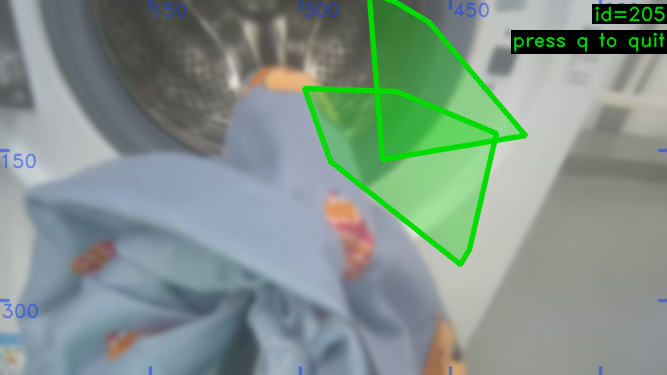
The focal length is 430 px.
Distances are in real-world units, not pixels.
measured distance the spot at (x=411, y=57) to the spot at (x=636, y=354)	68.4 cm.
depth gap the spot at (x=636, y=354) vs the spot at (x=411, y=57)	35.3 cm.
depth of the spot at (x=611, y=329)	76.7 cm.
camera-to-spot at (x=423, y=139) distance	40.2 cm.
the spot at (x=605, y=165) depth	133.2 cm.
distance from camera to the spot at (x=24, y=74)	29.7 cm.
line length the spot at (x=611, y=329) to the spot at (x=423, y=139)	62.1 cm.
